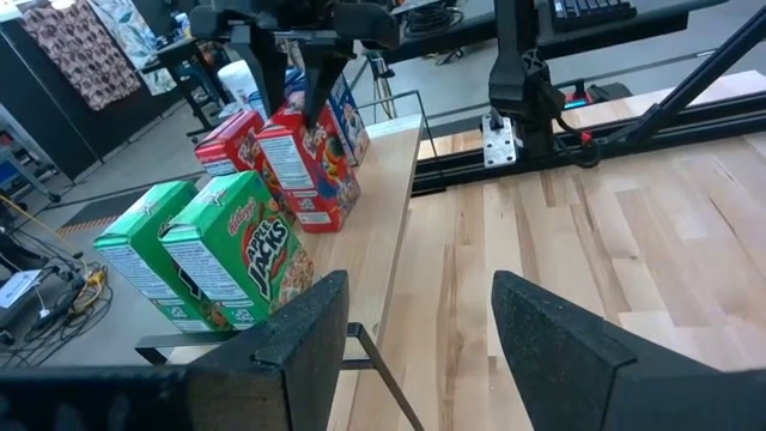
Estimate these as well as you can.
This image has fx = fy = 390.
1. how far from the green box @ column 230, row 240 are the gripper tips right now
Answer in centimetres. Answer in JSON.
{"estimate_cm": 18.6}
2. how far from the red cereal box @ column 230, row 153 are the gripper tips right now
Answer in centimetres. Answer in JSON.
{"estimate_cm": 31.6}
